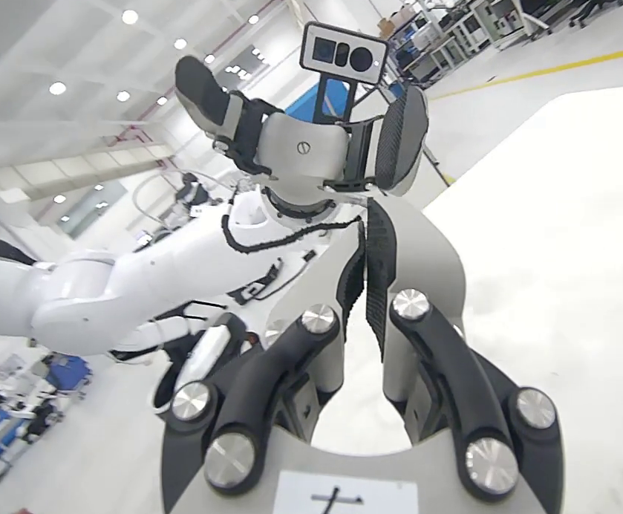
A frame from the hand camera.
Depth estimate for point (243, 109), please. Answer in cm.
21.4cm
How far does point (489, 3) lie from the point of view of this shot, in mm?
3573mm
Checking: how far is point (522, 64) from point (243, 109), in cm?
405.6cm
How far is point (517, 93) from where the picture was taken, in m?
2.609m
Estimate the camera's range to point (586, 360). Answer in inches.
8.2in
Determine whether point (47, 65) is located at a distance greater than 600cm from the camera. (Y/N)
N
